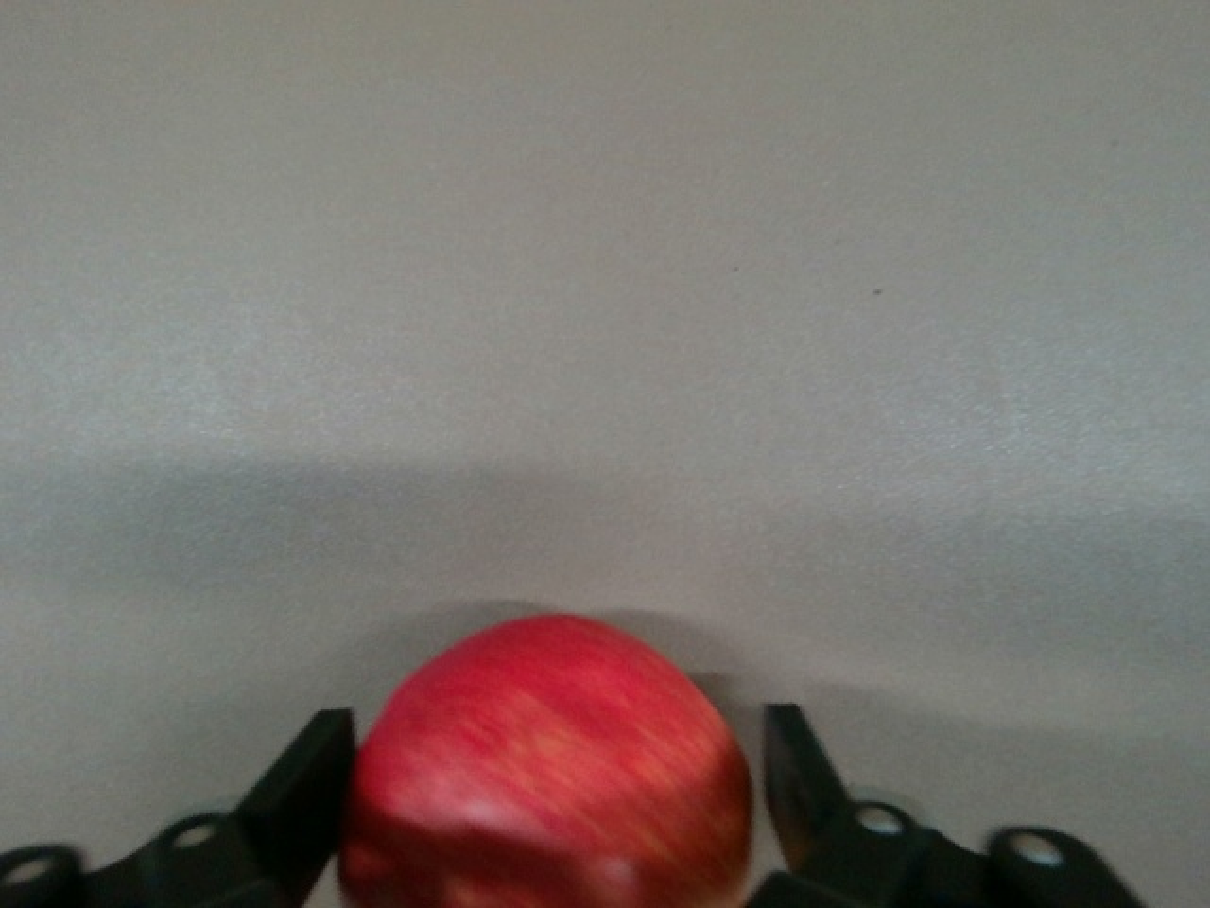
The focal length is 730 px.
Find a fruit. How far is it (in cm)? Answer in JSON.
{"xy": [549, 767], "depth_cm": 12.0}
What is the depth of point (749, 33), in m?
0.182
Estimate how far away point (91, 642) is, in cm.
18.2
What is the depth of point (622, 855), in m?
0.116
